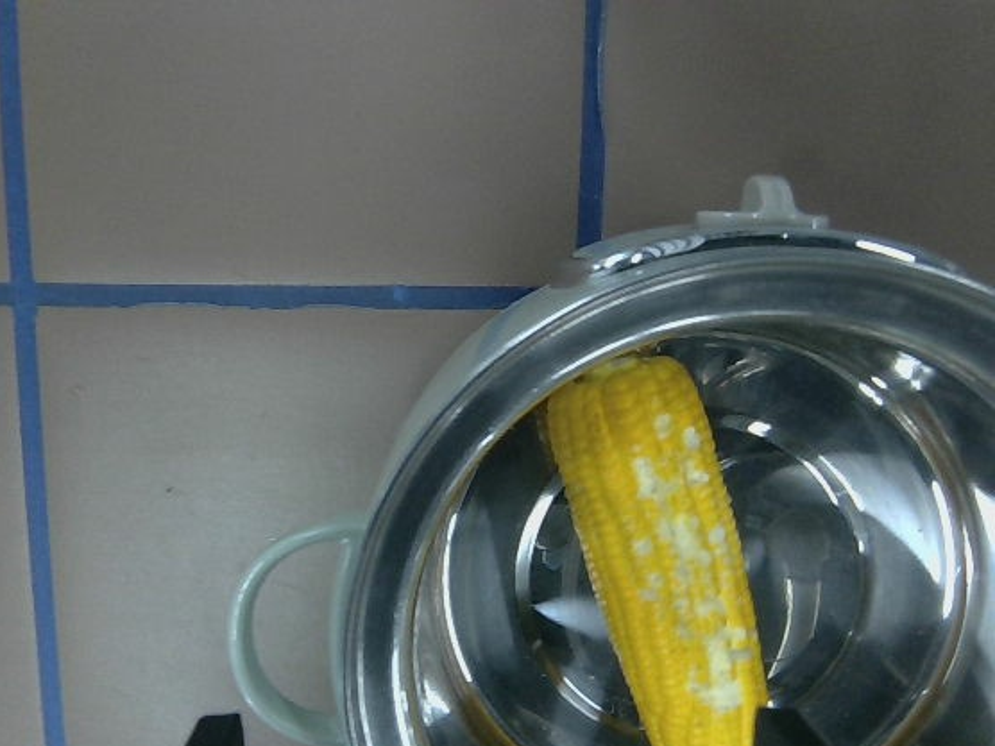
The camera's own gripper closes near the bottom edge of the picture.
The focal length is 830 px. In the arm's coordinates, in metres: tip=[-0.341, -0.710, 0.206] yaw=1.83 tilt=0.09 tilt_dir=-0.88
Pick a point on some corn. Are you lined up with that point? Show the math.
Corn: at (630, 439)
Going straight down, the gripper lands at: (493, 523)
Error right in the picture ~ 0.043 m
Error up in the picture ~ 0.039 m
Picture right, in the arm's axes = (cos(yaw), sin(yaw)) = (cos(1.83), sin(1.83)) = (-0.256, 0.967)
Picture up, in the arm's axes = (-sin(yaw), cos(yaw)) = (-0.967, -0.256)
Move = error right * picture right + error up * picture up = 0.043 * (-0.256, 0.967) + 0.039 * (-0.967, -0.256) = (-0.049, 0.032) m
Goal = tip + move = (-0.341, -0.710) + (-0.049, 0.032) = (-0.390, -0.678) m
Distance to move = sqrt((-0.049)**2 + 0.032**2) = 0.059 m
Lined up (within 0.02 m)? 0.059 >= 0.02, so no
